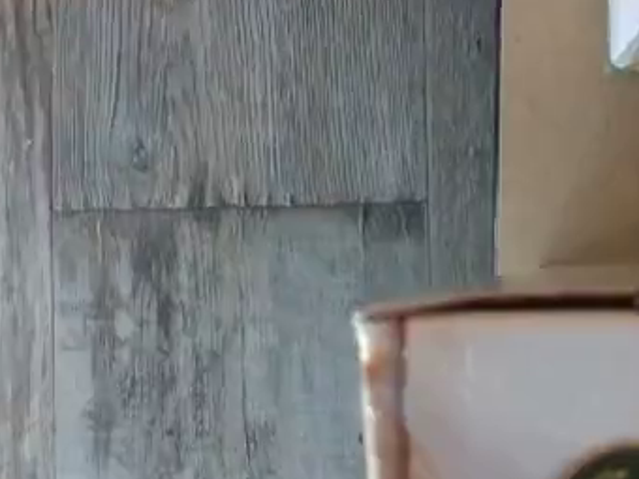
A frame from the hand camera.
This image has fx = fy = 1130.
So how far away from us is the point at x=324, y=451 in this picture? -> 15.3in
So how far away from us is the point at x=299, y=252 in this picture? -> 15.5in
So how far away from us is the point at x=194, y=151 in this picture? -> 15.8in
